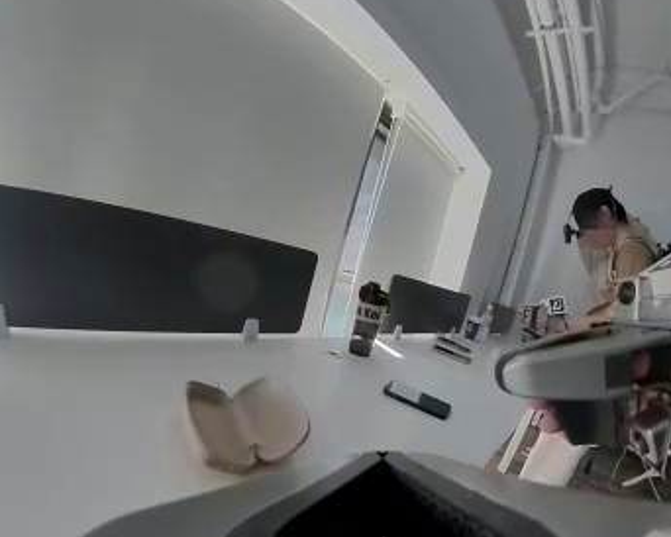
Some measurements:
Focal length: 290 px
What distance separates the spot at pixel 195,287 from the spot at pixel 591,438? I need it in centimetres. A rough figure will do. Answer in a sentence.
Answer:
The segment joining the spot at pixel 195,287 and the spot at pixel 591,438 has a length of 70 cm.
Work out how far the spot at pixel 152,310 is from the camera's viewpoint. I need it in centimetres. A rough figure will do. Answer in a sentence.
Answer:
Seen from the camera, the spot at pixel 152,310 lies at a depth of 58 cm.
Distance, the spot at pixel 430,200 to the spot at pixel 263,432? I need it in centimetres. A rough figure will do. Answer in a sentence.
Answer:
Going straight from the spot at pixel 430,200 to the spot at pixel 263,432 covers 160 cm.
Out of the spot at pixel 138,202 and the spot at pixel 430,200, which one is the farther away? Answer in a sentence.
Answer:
Of the spot at pixel 138,202 and the spot at pixel 430,200, the one sitting further away is the spot at pixel 430,200.
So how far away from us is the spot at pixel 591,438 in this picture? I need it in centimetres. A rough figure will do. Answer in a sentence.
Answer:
The distance between the camera and the spot at pixel 591,438 comes out to 14 cm.
